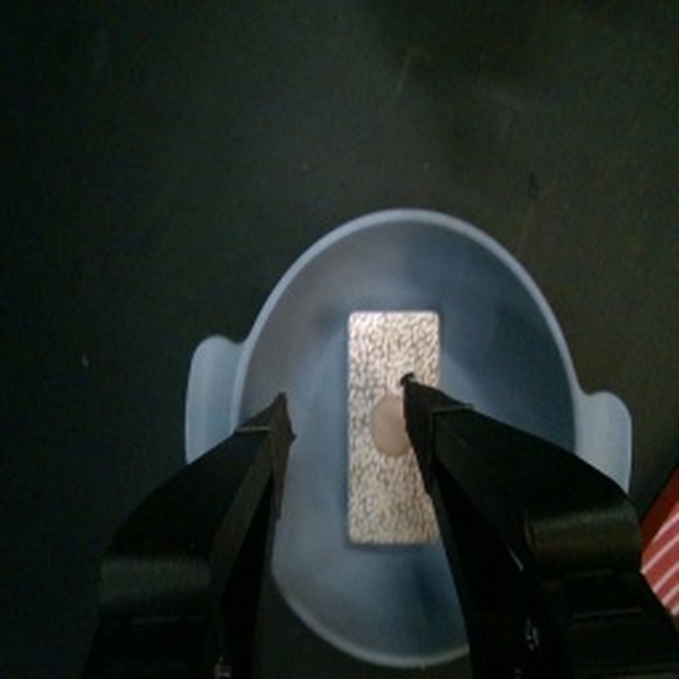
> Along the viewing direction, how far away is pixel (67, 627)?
7.9 inches
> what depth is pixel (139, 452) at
7.7 inches
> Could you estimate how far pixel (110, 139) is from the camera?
7.7 inches
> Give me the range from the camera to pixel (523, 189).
7.3 inches
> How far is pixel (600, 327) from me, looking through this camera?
7.2 inches
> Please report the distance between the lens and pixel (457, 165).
7.3 inches
